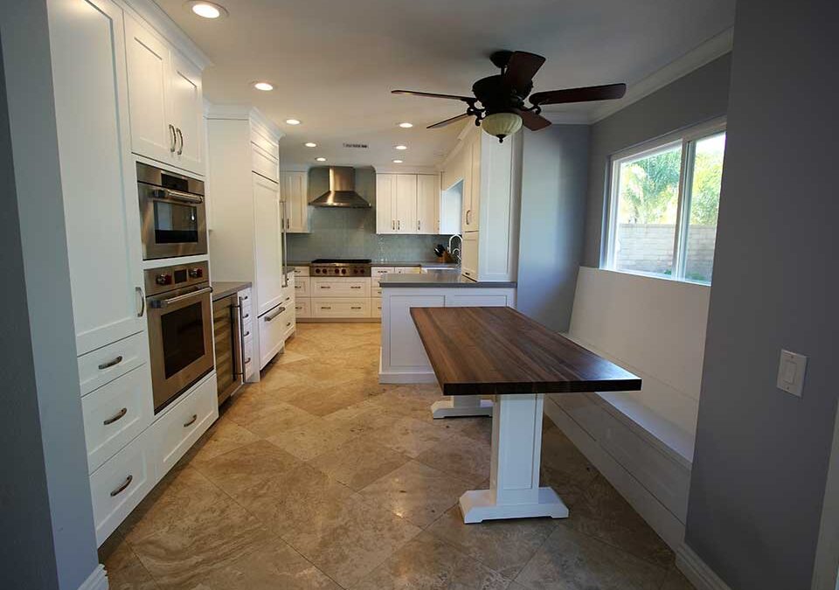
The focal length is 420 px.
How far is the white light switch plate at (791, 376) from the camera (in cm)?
125.3
